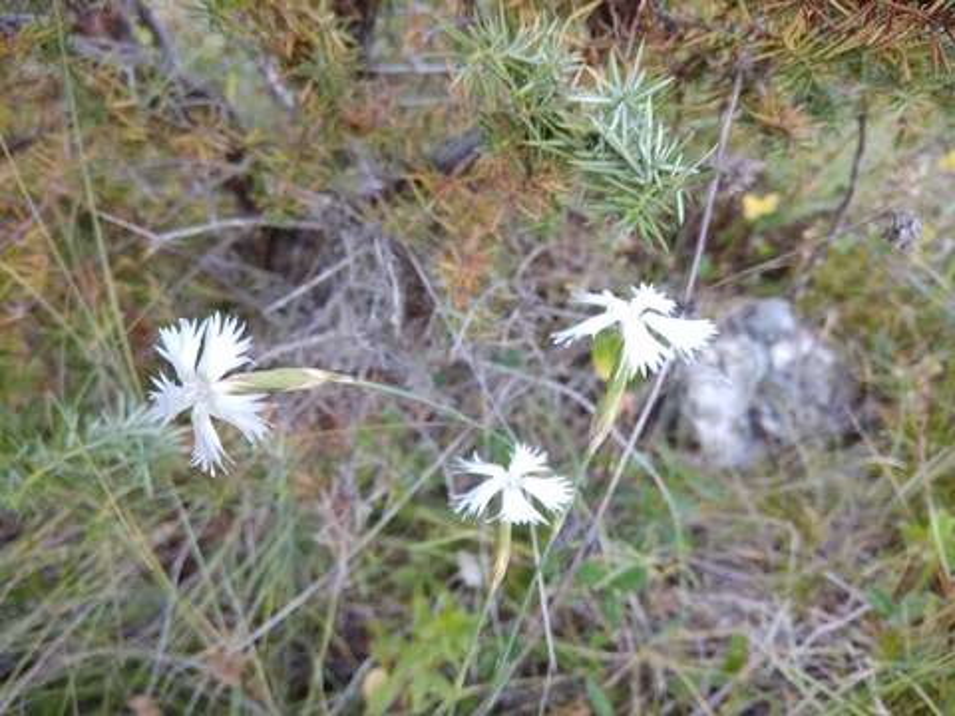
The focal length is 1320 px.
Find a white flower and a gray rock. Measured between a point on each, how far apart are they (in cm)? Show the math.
White flower: at (641, 329), depth ≈ 28.3 cm
Gray rock: at (764, 388), depth ≈ 48.8 cm
Gap across the image ≈ 7.3 cm
Depth gap = 48.8 - 28.3 = 20.5 cm
Total distance = sqrt(gap across the image^2 + depth gap^2) = sqrt(7.3^2 + 20.5^2) = 21.8 cm
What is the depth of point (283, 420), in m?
0.417
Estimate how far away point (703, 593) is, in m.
0.436
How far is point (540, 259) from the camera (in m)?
0.460
